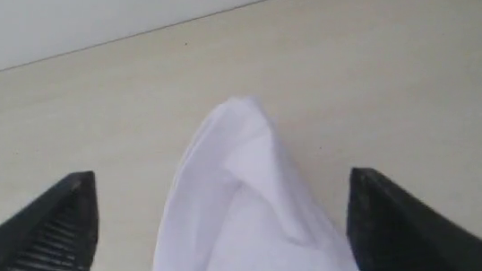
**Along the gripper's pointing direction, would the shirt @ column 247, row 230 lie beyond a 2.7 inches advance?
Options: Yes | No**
Yes

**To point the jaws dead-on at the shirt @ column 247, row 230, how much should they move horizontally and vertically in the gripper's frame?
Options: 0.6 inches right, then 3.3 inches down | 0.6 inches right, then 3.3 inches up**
0.6 inches right, then 3.3 inches down

